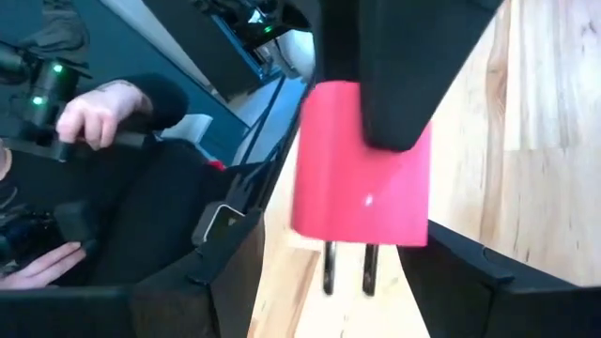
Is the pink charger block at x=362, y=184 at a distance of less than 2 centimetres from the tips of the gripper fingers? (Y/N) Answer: N
